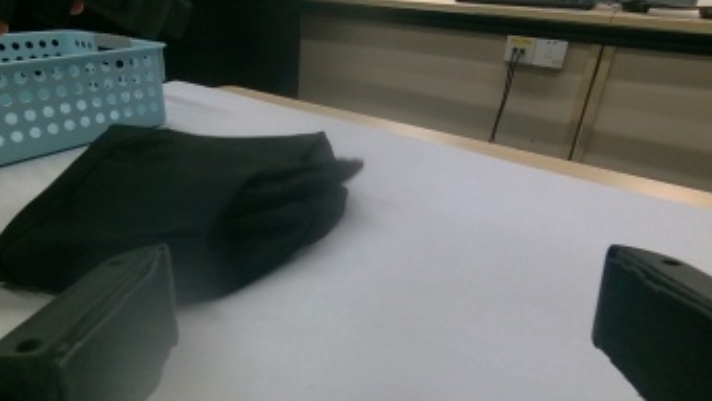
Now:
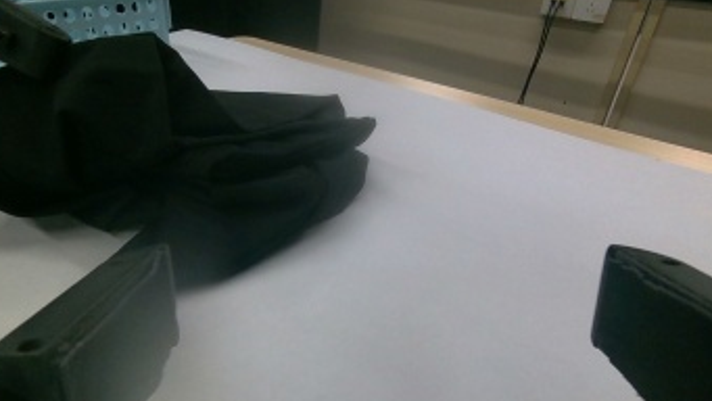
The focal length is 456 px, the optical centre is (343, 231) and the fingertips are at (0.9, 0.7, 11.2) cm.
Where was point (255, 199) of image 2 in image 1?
[250, 226]
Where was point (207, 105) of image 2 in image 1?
[204, 145]
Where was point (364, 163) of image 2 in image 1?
[344, 195]
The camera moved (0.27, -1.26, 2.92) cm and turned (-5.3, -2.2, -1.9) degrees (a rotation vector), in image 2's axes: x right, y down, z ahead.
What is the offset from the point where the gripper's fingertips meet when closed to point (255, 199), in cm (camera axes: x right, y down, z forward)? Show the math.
Match in image 1: (250, 226)
Lens distortion: small
With the camera's turn undone = (250, 226) rotated by (5.3, 2.2, 1.9) degrees = (269, 181)
Shift in y = 181 - 199 = -18 px
Pixels from centre = 181 - 231 = -50 px
Depth = (focal length * move down - pixels from centre * move ahead) / shift = (456 * (-1.26) - (-50) * 2.92) / (-18) = (-574.56 - (-146)) / (-18) = -428.56 / (-18) = 23.8 cm
Right of the camera = (x - centre x) * depth / focal length = (255 - 343) * 23.8 / 456 = -4.6 cm
Down from the camera = (y - centre y) * depth / focal length = (199 - 231) * 23.8 / 456 = -1.7 cm
Offset = (right, down, depth) - fingertips = (-4.6, -1.7, 23.8) - (0.9, 0.7, 11.2) = (-5.5, -2.4, 12.6) cm
Would the fingertips close on that exact spot? no
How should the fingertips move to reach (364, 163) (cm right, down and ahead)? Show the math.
Match in image 1: (344, 195)
Lens distortion: small
With the camera's turn undone = (344, 195) rotated by (5.3, 2.2, 1.9) degrees = (364, 152)
Shift in y = 152 - 163 = -11 px
Pixels from centre = 152 - 231 = -79 px
Depth = (focal length * move down - pixels from centre * move ahead) / shift = (456 * (-1.26) - (-79) * 2.92) / (-11) = (-574.56 - (-230.68)) / (-11) = -343.88 / (-11) = 31.3 cm
Right of the camera = (x - centre x) * depth / focal length = (364 - 343) * 31.3 / 456 = 1.4 cm
Down from the camera = (y - centre y) * depth / focal length = (163 - 231) * 31.3 / 456 = -4.7 cm
Offset = (right, down, depth) - fingertips = (1.4, -4.7, 31.3) - (0.9, 0.7, 11.2) = (0.5, -5.4, 20.1) cm
Would the fingertips close on that exact spot? no
